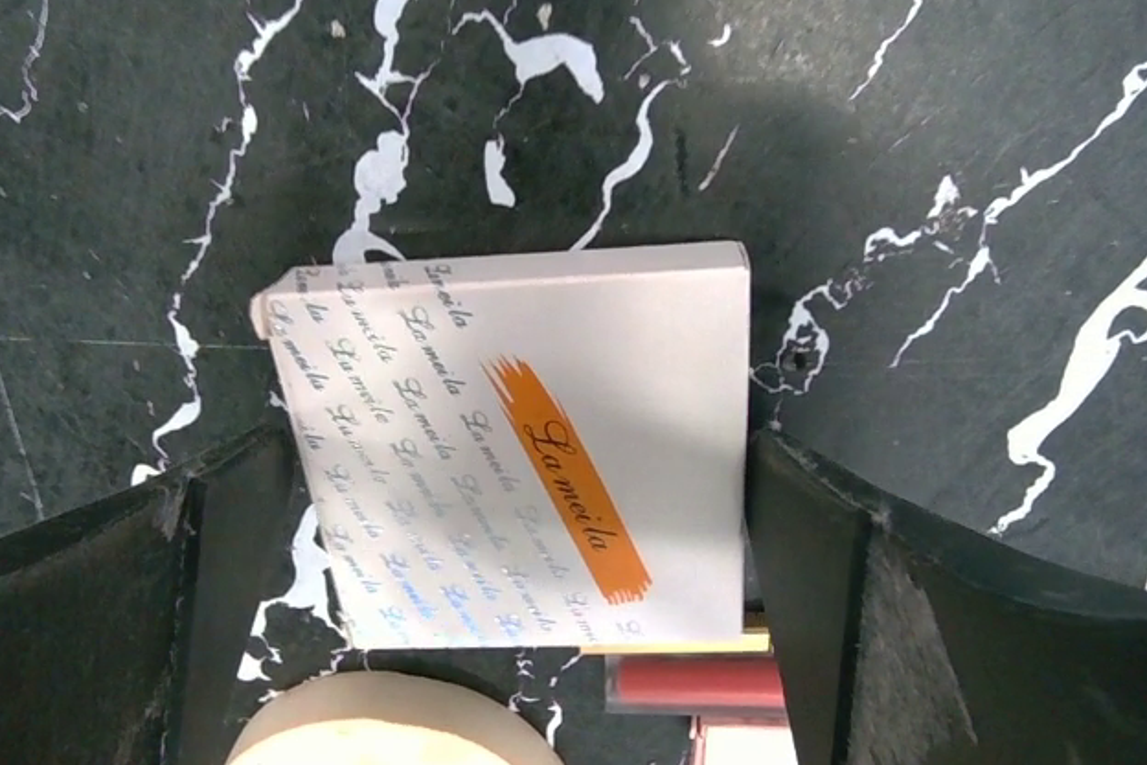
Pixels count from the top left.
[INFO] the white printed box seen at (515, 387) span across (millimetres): 77
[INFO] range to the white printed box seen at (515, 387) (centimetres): 13.3
